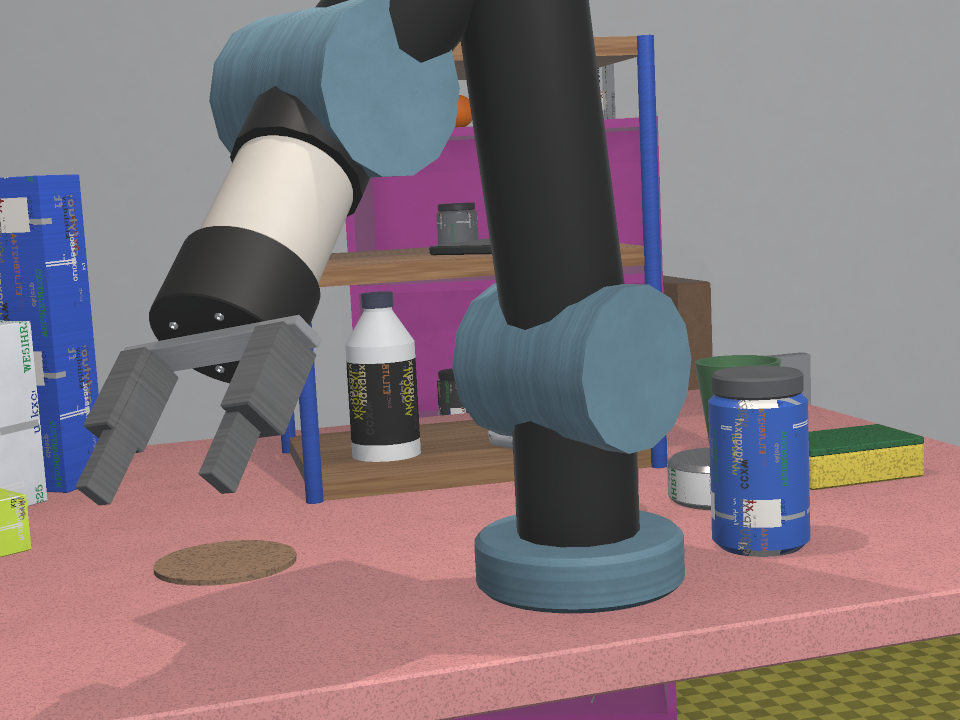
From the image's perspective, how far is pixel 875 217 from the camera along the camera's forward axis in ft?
14.785

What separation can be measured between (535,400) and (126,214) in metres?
4.101

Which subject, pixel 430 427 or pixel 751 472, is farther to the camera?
pixel 430 427

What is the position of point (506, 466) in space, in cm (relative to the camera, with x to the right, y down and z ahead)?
(2.3, 9.4, 120.1)

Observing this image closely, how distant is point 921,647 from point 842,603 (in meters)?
2.543

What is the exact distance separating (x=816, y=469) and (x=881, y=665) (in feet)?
7.070

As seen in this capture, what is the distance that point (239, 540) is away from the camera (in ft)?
3.394

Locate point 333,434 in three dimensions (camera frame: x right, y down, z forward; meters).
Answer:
(-0.150, 0.076, 1.385)

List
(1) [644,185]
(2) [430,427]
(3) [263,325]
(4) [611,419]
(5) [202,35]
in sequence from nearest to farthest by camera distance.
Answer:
(3) [263,325]
(4) [611,419]
(1) [644,185]
(2) [430,427]
(5) [202,35]

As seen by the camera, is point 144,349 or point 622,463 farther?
point 622,463

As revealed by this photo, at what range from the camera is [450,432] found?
1364 millimetres

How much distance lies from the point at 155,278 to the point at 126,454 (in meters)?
4.138

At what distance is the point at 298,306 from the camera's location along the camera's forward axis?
72.0 centimetres

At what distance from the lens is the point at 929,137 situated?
445.7cm

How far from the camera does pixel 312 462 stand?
1.153 m

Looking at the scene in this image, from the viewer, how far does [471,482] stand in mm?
1196

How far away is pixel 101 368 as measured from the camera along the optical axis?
4789 mm

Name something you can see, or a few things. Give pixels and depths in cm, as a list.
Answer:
- jar [759, 460]: 92.1 cm
- sponge [863, 456]: 112.5 cm
